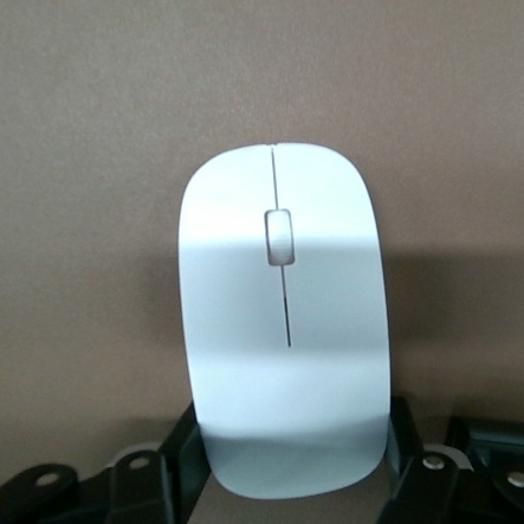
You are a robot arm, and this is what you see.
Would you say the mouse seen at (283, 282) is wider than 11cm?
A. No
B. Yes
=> A
